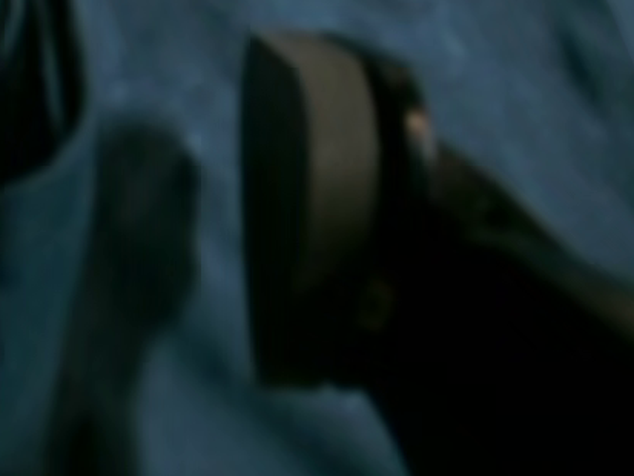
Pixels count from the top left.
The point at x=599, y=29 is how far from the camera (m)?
0.182 m
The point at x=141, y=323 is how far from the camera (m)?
0.130 m
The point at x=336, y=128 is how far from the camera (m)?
0.086 m
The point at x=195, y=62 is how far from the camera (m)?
0.131 m
